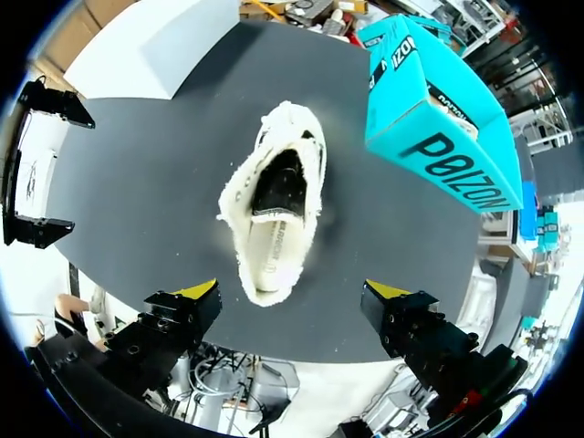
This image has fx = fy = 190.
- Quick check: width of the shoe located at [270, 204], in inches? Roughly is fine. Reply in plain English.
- Edge to edge, the shoe located at [270, 204] spans 3 inches.
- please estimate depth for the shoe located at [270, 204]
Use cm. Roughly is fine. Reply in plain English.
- The shoe located at [270, 204] appears at a camera distance of 19 centimeters.
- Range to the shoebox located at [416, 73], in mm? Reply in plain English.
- In camera coordinates, the shoebox located at [416, 73] has a depth of 149 millimeters.
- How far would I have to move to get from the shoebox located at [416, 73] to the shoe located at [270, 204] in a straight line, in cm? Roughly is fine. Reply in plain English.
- A straight line from the shoebox located at [416, 73] to the shoe located at [270, 204] would be 24 centimeters long.
